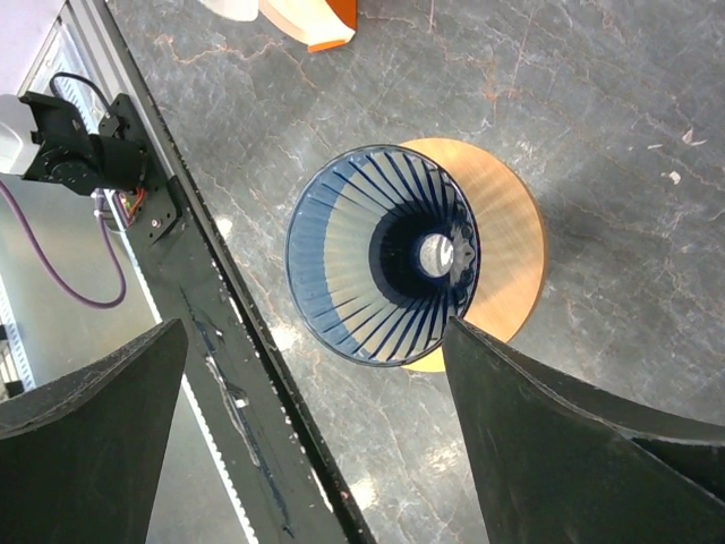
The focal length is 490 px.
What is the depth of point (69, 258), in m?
0.720
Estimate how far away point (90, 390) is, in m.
0.092
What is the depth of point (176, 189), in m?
0.575
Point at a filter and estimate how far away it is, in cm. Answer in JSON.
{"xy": [383, 252], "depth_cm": 26.8}
